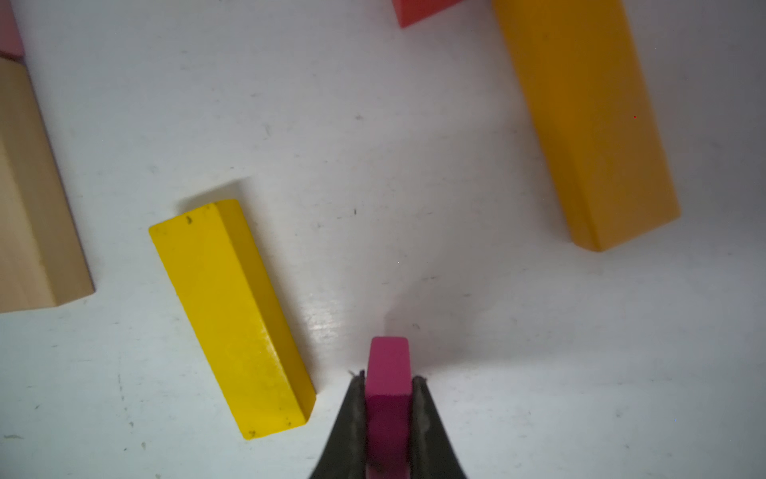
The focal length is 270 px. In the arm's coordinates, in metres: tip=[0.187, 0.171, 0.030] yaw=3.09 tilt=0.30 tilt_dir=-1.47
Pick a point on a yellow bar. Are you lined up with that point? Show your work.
Yellow bar: at (203, 242)
Spot straight below the gripper: (397, 394)
Offset right in the picture: about -0.072 m
Offset up in the picture: about 0.047 m
Picture right, in the arm's axes = (cos(yaw), sin(yaw)) = (cos(3.09), sin(3.09)) = (-0.999, 0.052)
Picture up, in the arm's axes = (-sin(yaw), cos(yaw)) = (-0.052, -0.999)
Move = offset right * picture right + offset up * picture up = -0.072 * (-0.999, 0.052) + 0.047 * (-0.052, -0.999) = (0.069, -0.051) m
New position = tip + move = (0.187, 0.171) + (0.069, -0.051) = (0.256, 0.120) m
Length of the move = sqrt(0.069^2 + (-0.051)^2) = 0.086 m
Lined up (within 0.02 m)? 0.086 >= 0.02, so no
